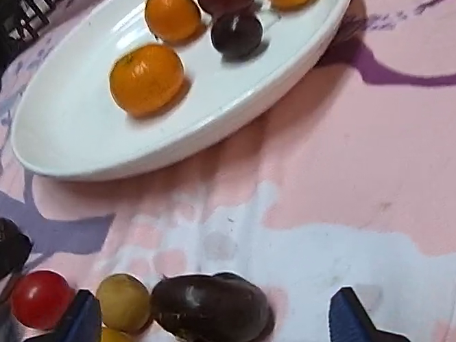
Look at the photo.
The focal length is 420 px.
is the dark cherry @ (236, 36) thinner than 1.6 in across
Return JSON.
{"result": true}
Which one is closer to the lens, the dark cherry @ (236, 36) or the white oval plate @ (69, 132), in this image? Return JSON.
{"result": "dark cherry"}
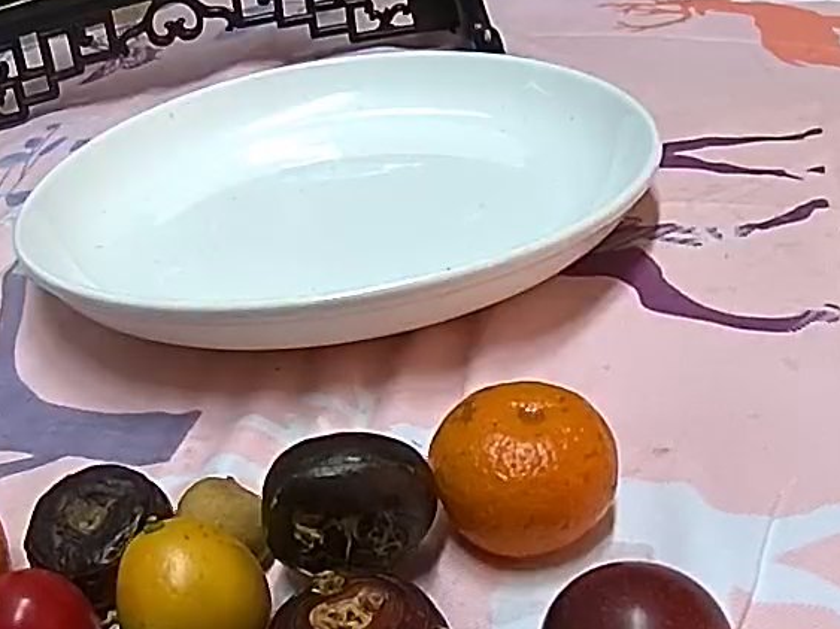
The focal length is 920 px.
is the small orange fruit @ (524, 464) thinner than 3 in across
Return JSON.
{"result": true}
